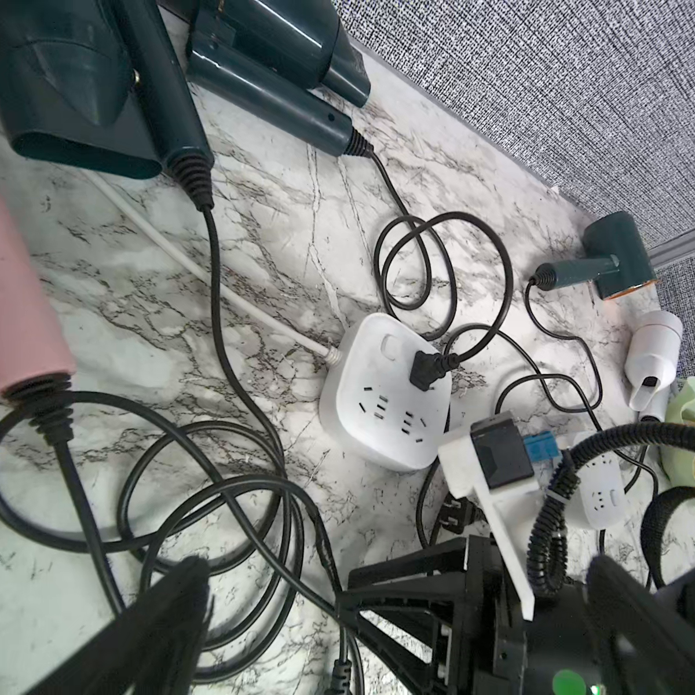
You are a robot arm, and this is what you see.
Sideways adjustment for the white power strip seen at (387, 390)?
left: 0.1 cm
